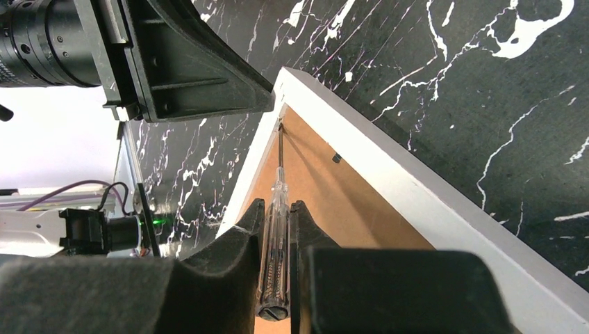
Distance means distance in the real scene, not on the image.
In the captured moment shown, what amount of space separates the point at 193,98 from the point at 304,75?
7.8cm

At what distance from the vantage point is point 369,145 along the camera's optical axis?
0.151 meters

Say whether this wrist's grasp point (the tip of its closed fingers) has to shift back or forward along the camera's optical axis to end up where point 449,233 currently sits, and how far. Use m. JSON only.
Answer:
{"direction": "back", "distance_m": 0.027}

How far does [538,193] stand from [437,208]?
0.039 metres

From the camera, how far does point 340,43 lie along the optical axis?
0.649ft

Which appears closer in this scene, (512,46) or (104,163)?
(512,46)

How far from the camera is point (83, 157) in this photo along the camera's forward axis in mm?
761

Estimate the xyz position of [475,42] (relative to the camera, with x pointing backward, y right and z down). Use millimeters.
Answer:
(-136, 82, -58)

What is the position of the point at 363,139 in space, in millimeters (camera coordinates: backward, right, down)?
(-154, 35, -16)

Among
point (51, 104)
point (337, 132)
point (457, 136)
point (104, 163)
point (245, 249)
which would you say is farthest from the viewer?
point (104, 163)

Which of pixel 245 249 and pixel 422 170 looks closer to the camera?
pixel 245 249

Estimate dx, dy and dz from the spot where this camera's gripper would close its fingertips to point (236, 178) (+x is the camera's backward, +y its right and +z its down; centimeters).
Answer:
(-15.7, -5.2, -0.9)

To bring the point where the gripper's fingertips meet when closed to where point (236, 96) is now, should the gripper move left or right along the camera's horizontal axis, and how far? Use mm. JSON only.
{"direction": "left", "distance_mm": 32}

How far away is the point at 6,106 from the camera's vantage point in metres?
0.589

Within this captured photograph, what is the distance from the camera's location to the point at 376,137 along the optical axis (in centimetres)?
15.8

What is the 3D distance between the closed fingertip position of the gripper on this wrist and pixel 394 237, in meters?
0.058

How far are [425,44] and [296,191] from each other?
11.4cm

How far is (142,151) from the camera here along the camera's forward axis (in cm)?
60.7

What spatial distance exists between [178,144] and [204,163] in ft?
0.312

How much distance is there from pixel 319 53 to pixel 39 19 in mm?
179

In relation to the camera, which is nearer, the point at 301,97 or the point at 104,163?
the point at 301,97

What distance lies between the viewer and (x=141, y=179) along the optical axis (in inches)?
24.35

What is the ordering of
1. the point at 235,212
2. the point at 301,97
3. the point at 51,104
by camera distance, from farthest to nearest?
the point at 51,104, the point at 235,212, the point at 301,97

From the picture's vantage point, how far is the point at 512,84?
0.125 metres

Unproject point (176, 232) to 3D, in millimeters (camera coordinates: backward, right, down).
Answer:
(-451, -178, 94)

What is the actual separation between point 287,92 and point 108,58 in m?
0.110

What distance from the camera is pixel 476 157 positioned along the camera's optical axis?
0.447 ft
